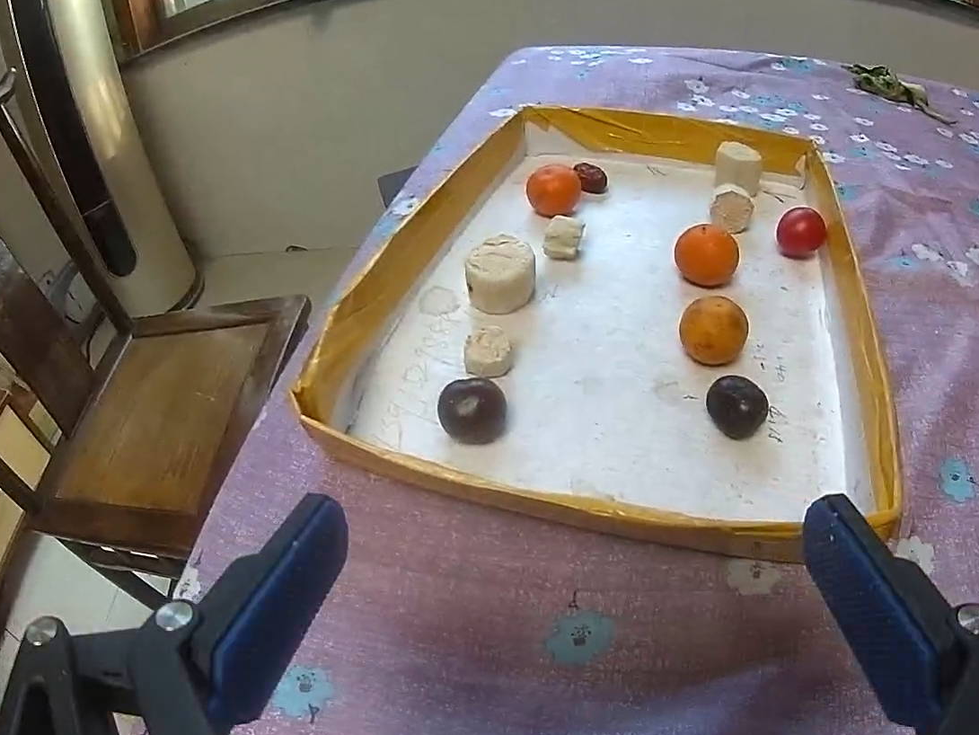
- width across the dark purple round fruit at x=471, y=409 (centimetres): 2.8
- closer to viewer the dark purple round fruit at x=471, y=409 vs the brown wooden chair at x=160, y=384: dark purple round fruit
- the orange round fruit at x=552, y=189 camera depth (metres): 0.334
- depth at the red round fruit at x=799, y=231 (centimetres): 30.4
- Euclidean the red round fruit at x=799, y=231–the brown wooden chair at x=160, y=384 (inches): 32.0
